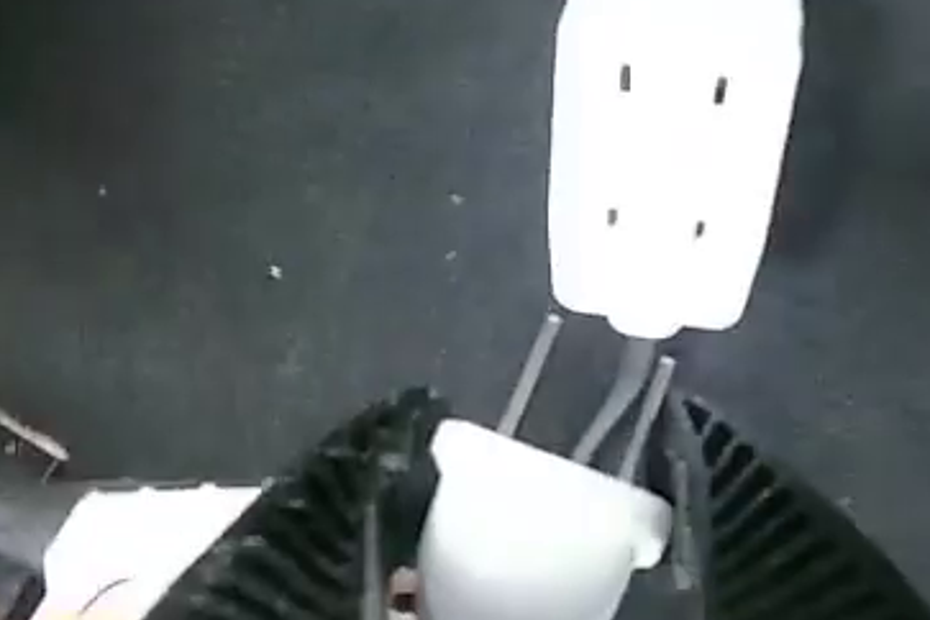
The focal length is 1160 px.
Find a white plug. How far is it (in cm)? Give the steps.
Position in the image: (677, 49)
Edges: (555, 134), (778, 163)
Apparent size = sqrt((778 - 555)**2 + (163 - 134)**2) = 225 px
Real size ~ 3.0 cm
Distance = focal length * real size / apparent size = 1160 * 3.0 / 225 = 15.5 cm
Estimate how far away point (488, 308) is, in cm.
20.3
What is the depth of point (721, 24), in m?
0.144
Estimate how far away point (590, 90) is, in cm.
14.9
